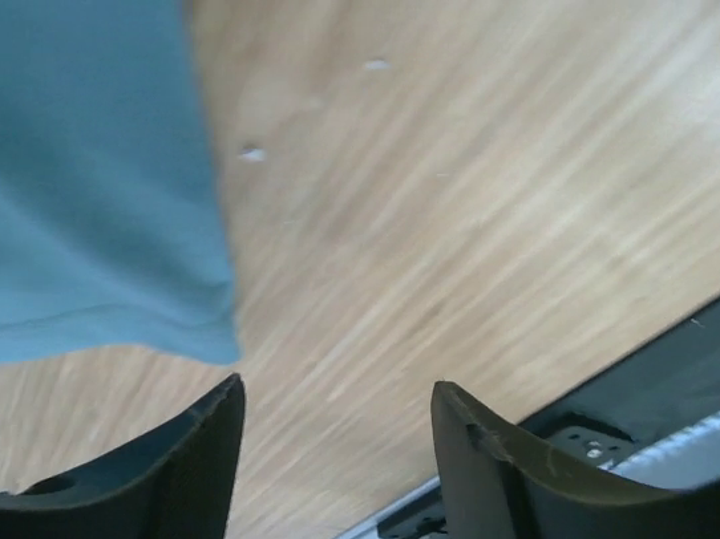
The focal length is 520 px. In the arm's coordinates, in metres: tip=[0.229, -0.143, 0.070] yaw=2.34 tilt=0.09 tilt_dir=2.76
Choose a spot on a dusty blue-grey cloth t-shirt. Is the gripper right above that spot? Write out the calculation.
Dusty blue-grey cloth t-shirt: at (76, 238)
Where the gripper would land: (329, 246)
Gap right in the image ≈ -0.085 m
Gap up in the image ≈ 0.011 m
Image right, in the arm's axes = (cos(yaw), sin(yaw)) = (cos(2.34), sin(2.34)) = (-0.696, 0.718)
Image up, in the arm's axes = (-sin(yaw), cos(yaw)) = (-0.718, -0.696)
Move = gap right * image right + gap up * image up = -0.085 * (-0.696, 0.718) + 0.011 * (-0.718, -0.696) = (0.051, -0.069) m
Target = tip + move = (0.229, -0.143) + (0.051, -0.069) = (0.280, -0.212) m
Distance to move = sqrt(0.051^2 + (-0.069)^2) = 0.086 m
Lined up (within 0.02 m)? 0.086 >= 0.02, so no
